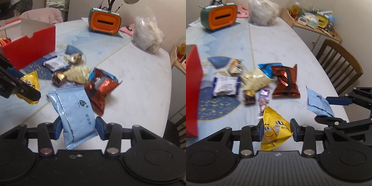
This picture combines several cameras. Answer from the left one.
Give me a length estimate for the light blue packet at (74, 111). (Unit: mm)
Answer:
75
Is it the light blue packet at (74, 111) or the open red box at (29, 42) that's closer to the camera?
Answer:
light blue packet
